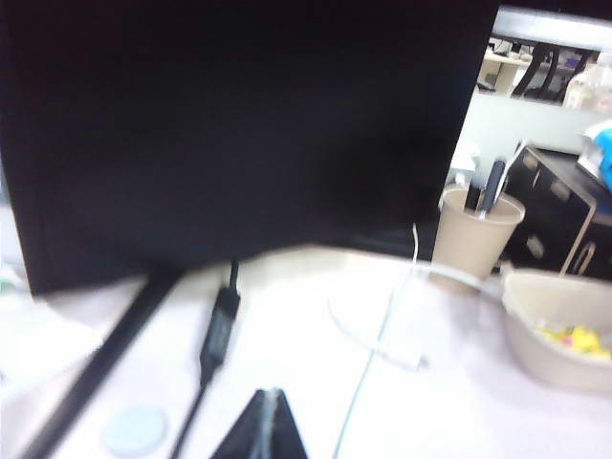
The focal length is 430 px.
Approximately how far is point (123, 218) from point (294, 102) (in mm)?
141

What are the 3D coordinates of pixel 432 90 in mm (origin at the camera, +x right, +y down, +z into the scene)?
(100, -119, 368)

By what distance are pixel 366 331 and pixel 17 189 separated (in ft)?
0.89

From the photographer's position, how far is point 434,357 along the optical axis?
355mm

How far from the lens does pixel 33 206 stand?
0.26 m

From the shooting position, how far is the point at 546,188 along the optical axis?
0.46 m

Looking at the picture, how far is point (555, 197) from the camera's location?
1.437ft

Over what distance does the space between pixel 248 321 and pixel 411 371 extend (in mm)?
137

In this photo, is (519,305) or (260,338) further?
(519,305)

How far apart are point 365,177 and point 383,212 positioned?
5.2 centimetres

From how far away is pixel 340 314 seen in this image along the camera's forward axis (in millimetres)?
388

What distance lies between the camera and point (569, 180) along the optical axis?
1.435 feet

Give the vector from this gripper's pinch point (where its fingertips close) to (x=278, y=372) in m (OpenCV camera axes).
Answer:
(-0.017, 0.066, 0.224)

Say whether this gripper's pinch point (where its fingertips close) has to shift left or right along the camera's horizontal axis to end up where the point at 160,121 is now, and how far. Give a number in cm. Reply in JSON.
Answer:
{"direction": "left", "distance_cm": 8.6}

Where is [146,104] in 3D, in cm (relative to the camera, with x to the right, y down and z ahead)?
(-10.0, -7.5, 26.1)

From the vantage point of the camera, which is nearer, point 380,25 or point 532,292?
point 380,25

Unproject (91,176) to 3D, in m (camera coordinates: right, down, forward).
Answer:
(-0.136, -0.033, 0.266)

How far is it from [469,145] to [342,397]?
414 millimetres

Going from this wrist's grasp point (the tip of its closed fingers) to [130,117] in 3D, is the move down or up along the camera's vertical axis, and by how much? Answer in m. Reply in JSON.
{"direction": "up", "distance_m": 0.105}

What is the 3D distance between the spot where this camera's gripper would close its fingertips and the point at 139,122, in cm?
22.0

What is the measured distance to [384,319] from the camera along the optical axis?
15.35 inches

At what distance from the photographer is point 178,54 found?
0.840 feet

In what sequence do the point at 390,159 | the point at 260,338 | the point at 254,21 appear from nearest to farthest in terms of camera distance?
the point at 254,21, the point at 260,338, the point at 390,159

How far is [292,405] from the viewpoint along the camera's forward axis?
0.966 ft

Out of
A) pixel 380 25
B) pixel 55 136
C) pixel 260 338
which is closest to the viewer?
pixel 55 136

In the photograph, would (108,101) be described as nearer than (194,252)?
Yes

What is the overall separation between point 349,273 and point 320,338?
10.7 cm
